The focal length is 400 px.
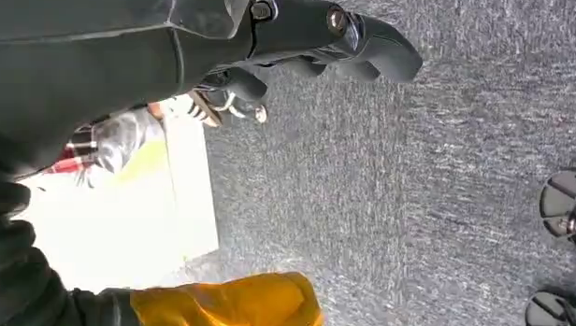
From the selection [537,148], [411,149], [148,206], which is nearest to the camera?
[537,148]

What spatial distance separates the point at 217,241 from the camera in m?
1.484

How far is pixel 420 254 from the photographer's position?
0.754 metres

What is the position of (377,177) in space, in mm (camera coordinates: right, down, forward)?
(181, 29, 801)

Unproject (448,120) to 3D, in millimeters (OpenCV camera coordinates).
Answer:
(265, -71, 647)

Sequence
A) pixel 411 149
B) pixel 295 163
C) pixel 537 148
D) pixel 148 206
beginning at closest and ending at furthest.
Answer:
pixel 537 148 → pixel 411 149 → pixel 295 163 → pixel 148 206

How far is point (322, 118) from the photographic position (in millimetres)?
896

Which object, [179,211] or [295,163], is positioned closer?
[295,163]

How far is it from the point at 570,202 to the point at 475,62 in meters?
0.240

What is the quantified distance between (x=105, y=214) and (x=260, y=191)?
48.9cm

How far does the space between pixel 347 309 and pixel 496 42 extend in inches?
27.14

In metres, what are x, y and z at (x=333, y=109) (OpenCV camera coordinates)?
(0.099, -0.114, 0.861)

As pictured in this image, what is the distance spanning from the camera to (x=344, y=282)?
3.133ft

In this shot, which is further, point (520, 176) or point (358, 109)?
point (358, 109)

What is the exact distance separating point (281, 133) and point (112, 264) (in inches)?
29.20

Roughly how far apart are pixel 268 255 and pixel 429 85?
737 millimetres

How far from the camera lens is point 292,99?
3.171 ft

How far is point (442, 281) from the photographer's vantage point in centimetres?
72.7

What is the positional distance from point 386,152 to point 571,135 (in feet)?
1.059

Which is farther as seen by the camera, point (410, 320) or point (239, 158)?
point (239, 158)

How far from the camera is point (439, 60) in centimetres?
63.6

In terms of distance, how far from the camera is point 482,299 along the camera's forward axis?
0.667 metres

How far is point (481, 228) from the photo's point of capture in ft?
2.100
